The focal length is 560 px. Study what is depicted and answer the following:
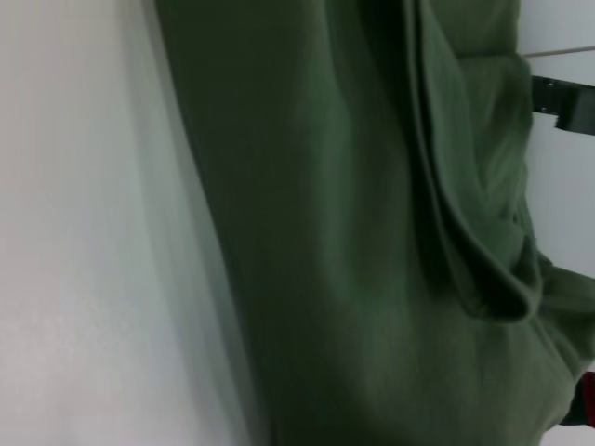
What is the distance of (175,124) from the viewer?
13.5cm

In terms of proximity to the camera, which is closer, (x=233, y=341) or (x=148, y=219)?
(x=148, y=219)

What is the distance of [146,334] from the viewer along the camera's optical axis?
128 millimetres

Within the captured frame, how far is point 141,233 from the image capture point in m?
0.126

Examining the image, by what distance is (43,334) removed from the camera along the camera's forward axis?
0.342ft

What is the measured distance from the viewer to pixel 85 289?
0.369 feet

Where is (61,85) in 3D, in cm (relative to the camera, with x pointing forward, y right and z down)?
(10.7, -4.3, -2.7)

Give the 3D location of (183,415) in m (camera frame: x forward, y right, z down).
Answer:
(0.139, -0.026, 0.046)

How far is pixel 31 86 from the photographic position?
0.331 ft

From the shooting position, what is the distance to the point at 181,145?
5.41 inches

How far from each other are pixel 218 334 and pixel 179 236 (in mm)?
31

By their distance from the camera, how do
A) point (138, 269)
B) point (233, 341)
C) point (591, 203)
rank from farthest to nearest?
point (591, 203), point (233, 341), point (138, 269)

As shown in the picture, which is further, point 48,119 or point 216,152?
point 216,152

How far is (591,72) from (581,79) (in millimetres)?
13

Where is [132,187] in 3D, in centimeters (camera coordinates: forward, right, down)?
(12.3, -3.4, -0.9)

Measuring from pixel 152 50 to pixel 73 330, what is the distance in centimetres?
6.4

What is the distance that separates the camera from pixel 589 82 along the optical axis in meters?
0.643

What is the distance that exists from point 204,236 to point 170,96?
36 mm

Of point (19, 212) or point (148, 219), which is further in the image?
point (148, 219)

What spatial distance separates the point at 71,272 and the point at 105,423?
33mm

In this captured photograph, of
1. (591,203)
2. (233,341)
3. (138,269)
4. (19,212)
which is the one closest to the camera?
(19,212)

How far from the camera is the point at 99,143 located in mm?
114
